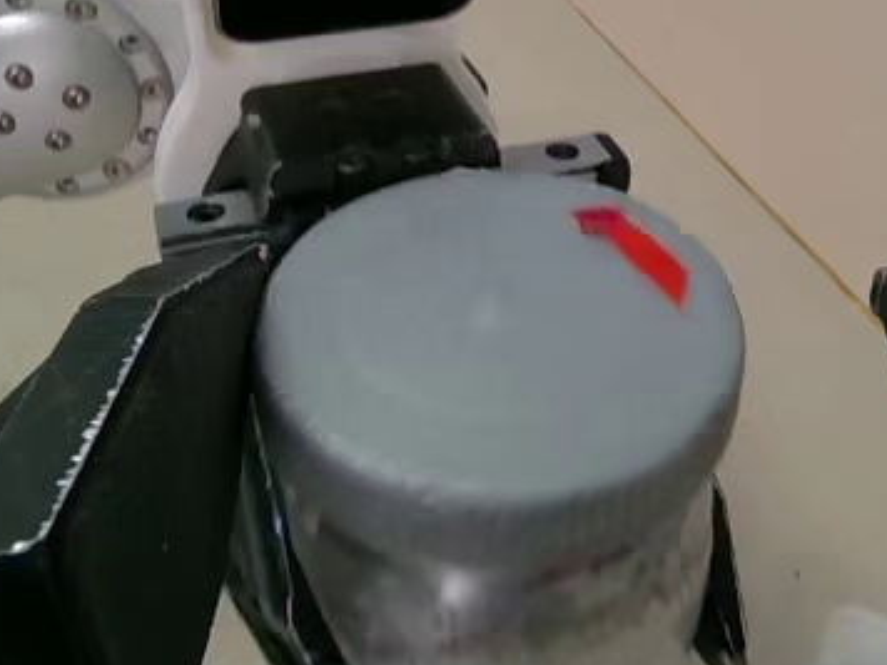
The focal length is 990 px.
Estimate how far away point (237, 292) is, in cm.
9.3
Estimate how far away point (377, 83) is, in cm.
15.7
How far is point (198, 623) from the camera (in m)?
0.072
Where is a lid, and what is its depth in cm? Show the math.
Pixel: (502, 320)
Endpoints: (260, 367), (741, 367)
Apparent size = 741 - 260 = 481 px
Physical size ≈ 4.5 cm
Distance = focal length × physical size / apparent size = 990 × 4.5 / 481 = 9.3 cm
